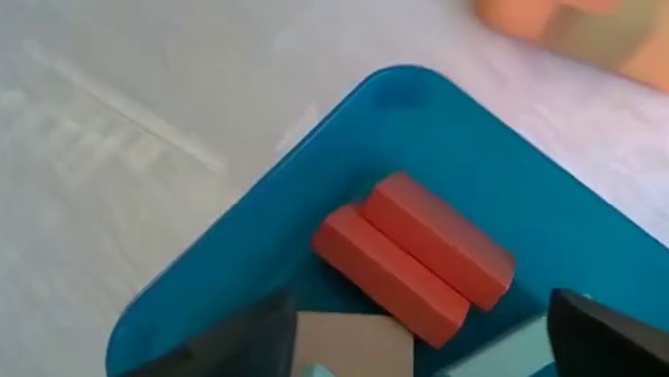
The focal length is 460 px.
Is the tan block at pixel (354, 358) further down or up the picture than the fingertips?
Down.
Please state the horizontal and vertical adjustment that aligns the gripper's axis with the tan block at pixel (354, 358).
Left by 21 mm, down by 43 mm.
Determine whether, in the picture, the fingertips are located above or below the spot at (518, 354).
Above.
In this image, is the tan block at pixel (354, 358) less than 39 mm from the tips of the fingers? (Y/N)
N.
